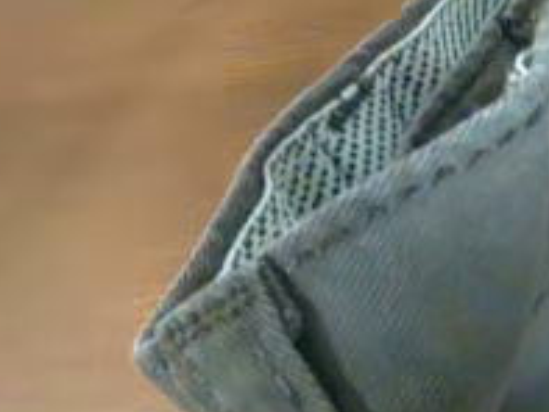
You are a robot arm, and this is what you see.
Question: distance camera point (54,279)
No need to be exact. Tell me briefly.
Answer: 11 inches, roughly.

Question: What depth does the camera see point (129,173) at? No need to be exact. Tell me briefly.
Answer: The depth is 10 inches.

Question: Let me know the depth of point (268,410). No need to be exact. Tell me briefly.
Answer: Point (268,410) sits about 3 inches away.

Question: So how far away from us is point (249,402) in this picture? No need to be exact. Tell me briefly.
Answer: Maybe 3 inches.

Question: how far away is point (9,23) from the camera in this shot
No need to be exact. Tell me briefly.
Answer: Looks like 11 inches.

